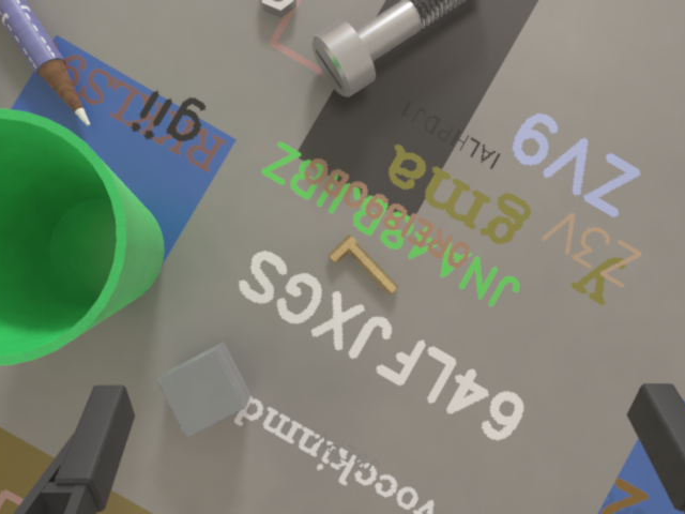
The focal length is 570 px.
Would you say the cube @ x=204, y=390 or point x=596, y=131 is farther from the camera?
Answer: It's point x=596, y=131.
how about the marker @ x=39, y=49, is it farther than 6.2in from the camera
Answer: yes
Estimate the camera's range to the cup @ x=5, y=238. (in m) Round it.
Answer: Maybe 0.23m.
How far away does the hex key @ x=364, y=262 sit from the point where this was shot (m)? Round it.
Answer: Maybe 0.27m.
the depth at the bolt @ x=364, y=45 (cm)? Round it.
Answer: About 25cm.
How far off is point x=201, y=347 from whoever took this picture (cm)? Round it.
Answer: Maybe 27cm.
